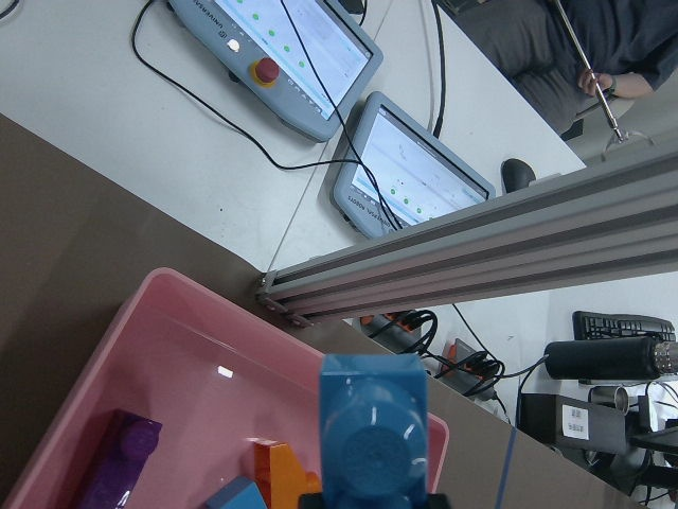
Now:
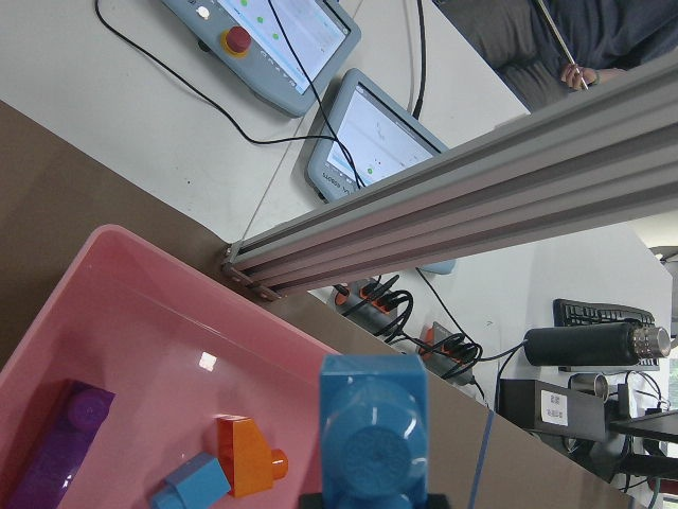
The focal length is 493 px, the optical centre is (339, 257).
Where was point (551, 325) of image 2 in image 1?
[571, 338]
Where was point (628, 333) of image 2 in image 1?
[649, 347]
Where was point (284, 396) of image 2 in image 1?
[316, 419]
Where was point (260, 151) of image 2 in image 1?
[286, 175]
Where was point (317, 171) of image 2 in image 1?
[342, 194]
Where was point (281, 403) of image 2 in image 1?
[313, 426]
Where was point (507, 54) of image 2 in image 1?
[523, 62]
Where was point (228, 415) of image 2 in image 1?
[264, 440]
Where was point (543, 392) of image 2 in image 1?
[565, 407]
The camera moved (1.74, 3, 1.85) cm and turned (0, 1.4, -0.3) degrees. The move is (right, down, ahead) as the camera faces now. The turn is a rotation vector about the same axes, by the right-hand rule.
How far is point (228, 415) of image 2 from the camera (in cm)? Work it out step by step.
In image 1: (264, 440)
Lens distortion: small
With the camera's turn undone = (264, 440) rotated by (0, -1.4, 0.3) degrees = (251, 440)
Parallax in y = 440 - 415 = 25 px
Pixels from centre = 440 - 257 = 183 px
Depth = (focal length · move down - pixels from centre · move ahead) / parallax = (493 · 3 - 183 · 1.85) / 25 = (1479 - 338.55) / 25 = 1140.45 / 25 = 45.6 cm
